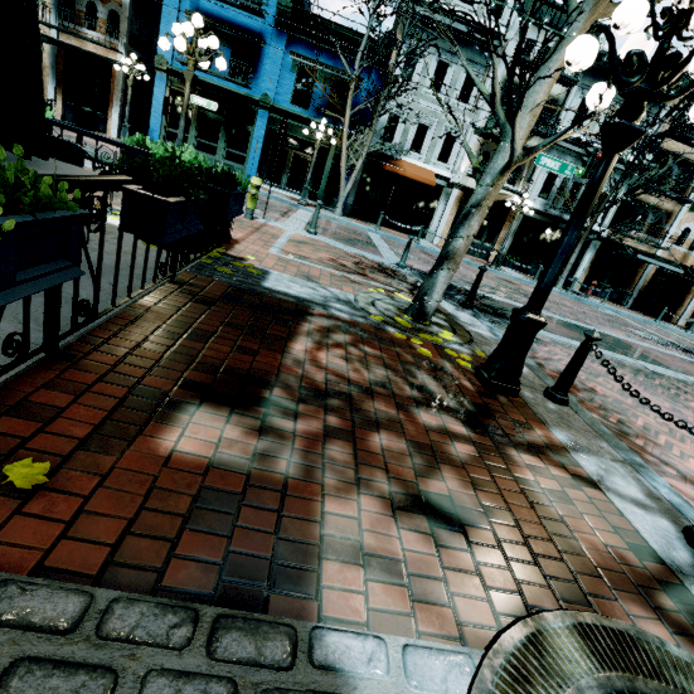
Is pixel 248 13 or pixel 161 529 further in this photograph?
pixel 248 13

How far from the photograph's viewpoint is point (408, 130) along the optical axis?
830 inches

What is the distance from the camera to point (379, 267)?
10026 millimetres

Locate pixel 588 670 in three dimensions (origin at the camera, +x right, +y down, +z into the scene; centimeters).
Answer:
(97, 130, 161)

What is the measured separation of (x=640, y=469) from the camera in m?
3.51

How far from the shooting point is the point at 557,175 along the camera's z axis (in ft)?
72.8

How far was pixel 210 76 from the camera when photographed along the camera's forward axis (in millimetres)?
19933

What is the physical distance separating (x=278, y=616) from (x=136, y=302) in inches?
116

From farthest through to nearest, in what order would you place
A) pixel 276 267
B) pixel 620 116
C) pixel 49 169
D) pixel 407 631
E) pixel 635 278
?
pixel 635 278 → pixel 276 267 → pixel 620 116 → pixel 49 169 → pixel 407 631

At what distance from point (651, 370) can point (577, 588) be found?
878cm

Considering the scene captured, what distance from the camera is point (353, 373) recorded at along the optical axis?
3570 mm

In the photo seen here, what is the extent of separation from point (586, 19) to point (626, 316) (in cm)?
1904

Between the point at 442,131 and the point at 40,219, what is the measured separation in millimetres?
23480

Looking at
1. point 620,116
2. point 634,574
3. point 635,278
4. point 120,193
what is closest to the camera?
point 634,574

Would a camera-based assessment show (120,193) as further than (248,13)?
No

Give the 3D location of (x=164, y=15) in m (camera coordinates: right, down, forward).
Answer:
(-8.44, -15.32, 18.77)

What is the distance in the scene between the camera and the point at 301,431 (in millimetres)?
2544

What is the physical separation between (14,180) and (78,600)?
58.0 inches

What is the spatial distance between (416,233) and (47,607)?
2361 centimetres

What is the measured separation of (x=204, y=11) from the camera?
62.2ft

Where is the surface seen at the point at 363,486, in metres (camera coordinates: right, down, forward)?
(0.09, 0.78, 2.25)

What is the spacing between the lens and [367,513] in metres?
2.07

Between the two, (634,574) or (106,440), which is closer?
(106,440)
